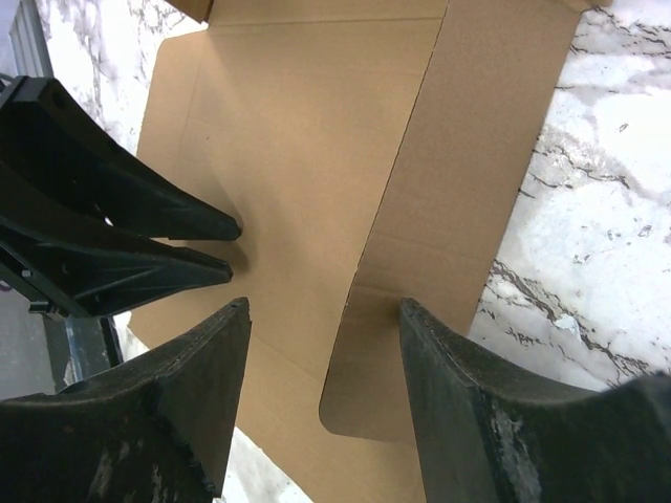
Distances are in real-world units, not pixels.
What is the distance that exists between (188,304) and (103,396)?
0.235 metres

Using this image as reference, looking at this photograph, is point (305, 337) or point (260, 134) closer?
point (305, 337)

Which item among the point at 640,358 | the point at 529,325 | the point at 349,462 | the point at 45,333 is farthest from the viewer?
the point at 45,333

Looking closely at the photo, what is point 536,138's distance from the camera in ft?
0.508

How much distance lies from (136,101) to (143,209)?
0.185 m

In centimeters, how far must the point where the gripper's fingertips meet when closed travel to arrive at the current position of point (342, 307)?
5.5

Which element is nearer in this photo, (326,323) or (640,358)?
(640,358)

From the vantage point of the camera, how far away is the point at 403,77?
0.190m

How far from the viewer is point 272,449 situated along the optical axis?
230 millimetres

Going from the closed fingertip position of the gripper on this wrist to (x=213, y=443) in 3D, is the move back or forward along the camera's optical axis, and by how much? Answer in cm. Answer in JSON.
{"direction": "back", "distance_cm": 4.7}

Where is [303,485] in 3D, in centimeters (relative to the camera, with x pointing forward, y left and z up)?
(21.4, 1.9, -12.1)

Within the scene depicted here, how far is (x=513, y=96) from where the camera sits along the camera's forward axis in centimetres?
14.8

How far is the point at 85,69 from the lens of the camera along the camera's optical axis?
0.453 m

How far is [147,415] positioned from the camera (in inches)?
2.72

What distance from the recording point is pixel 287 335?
0.742 ft

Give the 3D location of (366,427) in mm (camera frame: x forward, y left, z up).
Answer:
(164, -11, -69)

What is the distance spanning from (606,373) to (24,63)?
2.592 ft

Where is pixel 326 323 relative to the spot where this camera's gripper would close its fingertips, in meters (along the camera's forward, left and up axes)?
(0.060, 0.000, -0.015)

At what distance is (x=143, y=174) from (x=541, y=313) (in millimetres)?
208

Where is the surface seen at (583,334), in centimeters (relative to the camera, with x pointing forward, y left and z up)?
(14.2, -8.6, -2.8)

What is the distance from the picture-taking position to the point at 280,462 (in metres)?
0.225

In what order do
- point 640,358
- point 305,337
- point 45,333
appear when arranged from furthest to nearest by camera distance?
point 45,333, point 305,337, point 640,358

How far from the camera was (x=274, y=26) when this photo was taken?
0.817 ft

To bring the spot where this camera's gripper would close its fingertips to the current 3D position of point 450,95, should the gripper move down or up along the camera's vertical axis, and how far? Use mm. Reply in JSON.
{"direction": "up", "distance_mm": 74}

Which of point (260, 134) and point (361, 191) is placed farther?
point (260, 134)

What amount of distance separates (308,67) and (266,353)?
16.3 cm

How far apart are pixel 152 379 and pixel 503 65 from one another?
0.146 m
